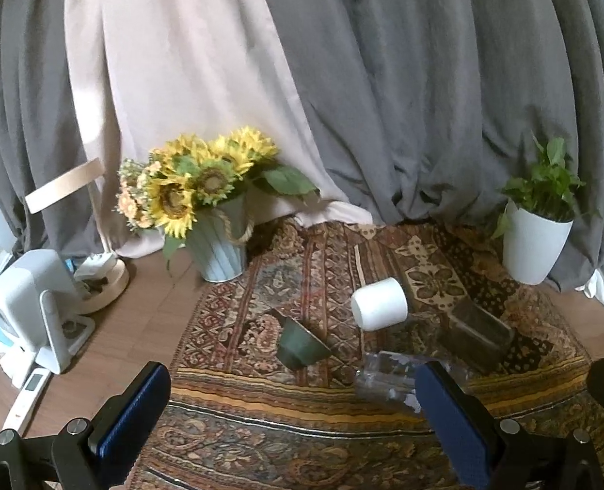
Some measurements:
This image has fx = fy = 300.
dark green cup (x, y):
x=301, y=344
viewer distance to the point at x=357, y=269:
21.7 inches
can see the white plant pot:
True
